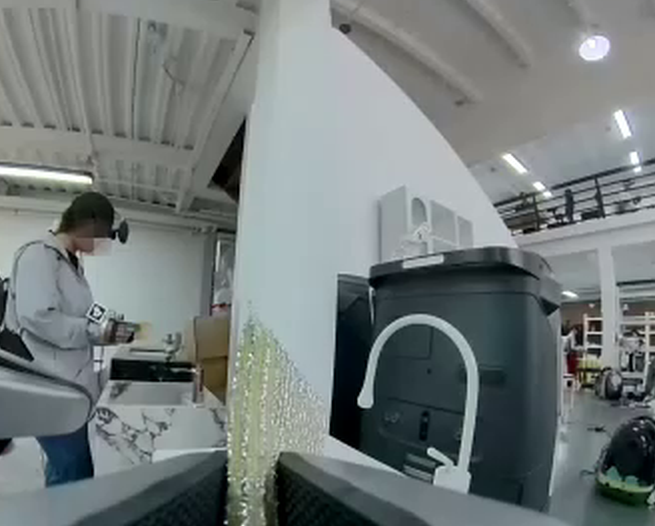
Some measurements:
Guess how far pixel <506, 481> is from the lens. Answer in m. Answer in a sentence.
Pixel <506, 481> sits about 0.61 m away.
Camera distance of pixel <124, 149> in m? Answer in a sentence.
I'd estimate 2.49 m.
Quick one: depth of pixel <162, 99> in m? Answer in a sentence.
It's roughly 2.21 m from the lens.
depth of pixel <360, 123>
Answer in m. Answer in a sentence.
The camera is 2.49 m from pixel <360, 123>.
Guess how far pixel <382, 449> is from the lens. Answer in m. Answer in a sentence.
That's 0.86 m.
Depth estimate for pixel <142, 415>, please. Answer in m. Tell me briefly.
Looks like 0.77 m.
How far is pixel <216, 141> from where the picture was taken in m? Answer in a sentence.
I'd estimate 2.49 m.
